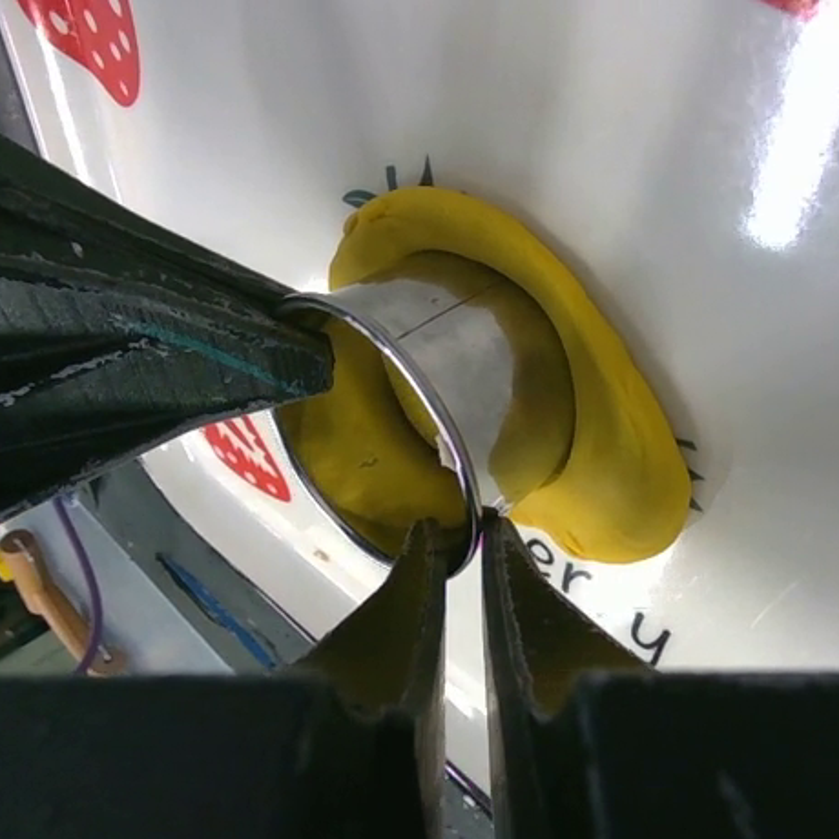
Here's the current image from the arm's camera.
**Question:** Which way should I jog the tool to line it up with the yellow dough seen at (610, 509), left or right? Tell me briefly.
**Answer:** To reach the yellow dough seen at (610, 509), the hand has to go right.

